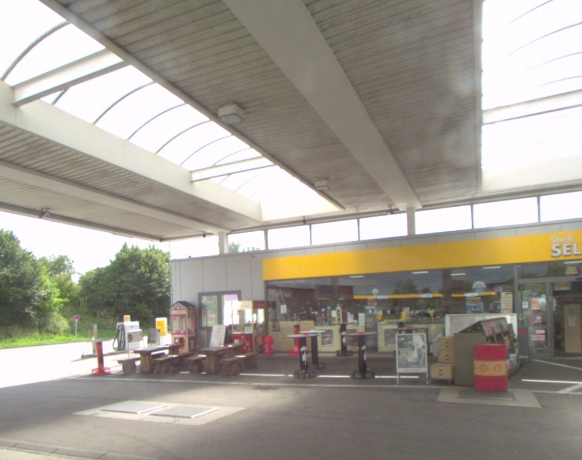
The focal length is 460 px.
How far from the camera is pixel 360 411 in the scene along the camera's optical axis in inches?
305

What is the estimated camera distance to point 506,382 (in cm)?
986

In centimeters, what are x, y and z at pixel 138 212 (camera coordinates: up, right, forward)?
(51, -468, 1376)

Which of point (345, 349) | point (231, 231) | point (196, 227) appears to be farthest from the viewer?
point (231, 231)

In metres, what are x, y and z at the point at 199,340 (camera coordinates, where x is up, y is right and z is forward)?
(-4.45, -3.79, 18.03)

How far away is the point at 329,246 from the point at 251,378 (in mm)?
6001

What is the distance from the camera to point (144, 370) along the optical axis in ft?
44.4

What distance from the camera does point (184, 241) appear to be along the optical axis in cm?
1941

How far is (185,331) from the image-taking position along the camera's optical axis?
18.1 meters

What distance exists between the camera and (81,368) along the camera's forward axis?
16060 millimetres

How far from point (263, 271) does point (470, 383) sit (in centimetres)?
943

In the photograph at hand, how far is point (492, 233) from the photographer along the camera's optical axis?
48.7 feet

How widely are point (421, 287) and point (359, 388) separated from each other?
13745mm

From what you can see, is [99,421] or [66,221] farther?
[66,221]

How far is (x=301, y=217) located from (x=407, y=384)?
24.7ft

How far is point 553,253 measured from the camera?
14113mm

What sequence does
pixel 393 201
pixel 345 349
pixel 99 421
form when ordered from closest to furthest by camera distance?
pixel 99 421 → pixel 393 201 → pixel 345 349

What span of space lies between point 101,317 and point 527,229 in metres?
34.2

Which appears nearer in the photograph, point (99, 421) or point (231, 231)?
point (99, 421)

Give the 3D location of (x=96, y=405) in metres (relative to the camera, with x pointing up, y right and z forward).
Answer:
(-3.59, -4.08, 8.70)

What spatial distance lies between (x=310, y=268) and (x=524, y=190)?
6.76m

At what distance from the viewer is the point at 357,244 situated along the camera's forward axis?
1624cm
